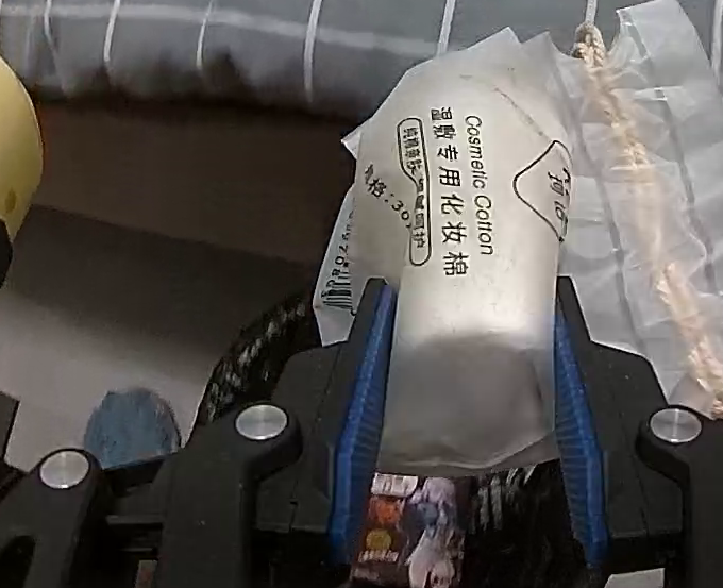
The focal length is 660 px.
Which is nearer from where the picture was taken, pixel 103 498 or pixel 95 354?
pixel 103 498

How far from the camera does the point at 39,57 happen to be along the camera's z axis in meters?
0.285

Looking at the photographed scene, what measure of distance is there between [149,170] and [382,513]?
32.2 centimetres

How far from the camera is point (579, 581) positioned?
13.92 inches

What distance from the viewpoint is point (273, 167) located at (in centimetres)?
35.2

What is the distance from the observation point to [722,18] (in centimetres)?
19.0

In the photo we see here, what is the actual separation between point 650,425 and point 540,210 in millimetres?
46

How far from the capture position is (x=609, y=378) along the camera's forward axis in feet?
0.295

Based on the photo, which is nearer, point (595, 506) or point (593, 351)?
point (595, 506)

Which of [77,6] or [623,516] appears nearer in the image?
[623,516]

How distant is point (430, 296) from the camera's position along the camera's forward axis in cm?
10.4

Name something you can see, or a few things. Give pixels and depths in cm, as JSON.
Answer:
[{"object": "white cosmetic cotton bag", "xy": [481, 224], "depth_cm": 10.7}, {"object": "small printed wrapper", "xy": [412, 533], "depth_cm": 52.0}]

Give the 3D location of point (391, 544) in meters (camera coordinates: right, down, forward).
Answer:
(0.018, 0.211, 0.521)

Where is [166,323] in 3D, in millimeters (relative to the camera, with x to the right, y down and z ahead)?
(-236, 43, 772)

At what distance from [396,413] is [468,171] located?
0.142 ft

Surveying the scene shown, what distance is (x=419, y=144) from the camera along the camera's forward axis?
11.3 centimetres

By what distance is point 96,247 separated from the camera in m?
0.836

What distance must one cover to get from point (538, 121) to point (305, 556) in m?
0.087
